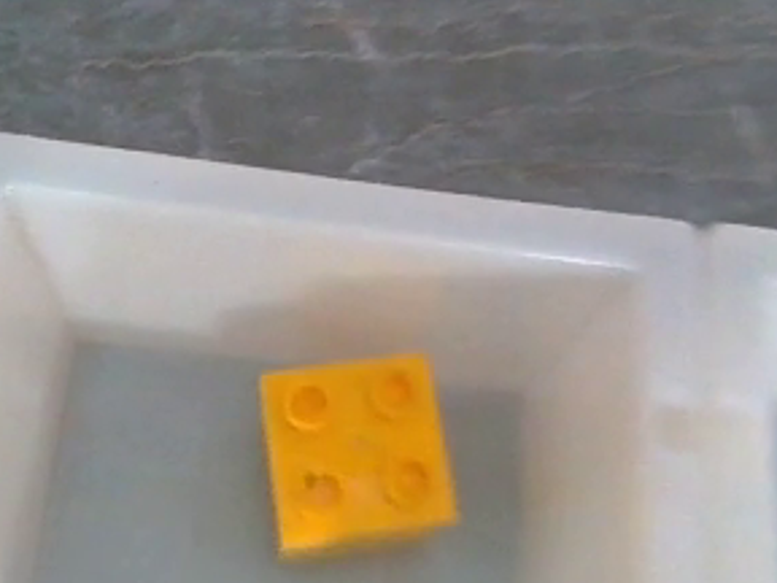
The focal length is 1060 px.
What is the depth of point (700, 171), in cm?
26.9
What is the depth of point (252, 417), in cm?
23.0
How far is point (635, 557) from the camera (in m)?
0.163
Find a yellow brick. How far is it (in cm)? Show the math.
Position in the image: (357, 457)
Edges: (345, 365), (370, 544)
Size in pixels = √((370 − 345)² + (544 − 365)²) = 181 px
Real size ≈ 3.2 cm
Depth = focal length × real size / size in pixels = 1060 × 3.2 / 181 = 18.7 cm
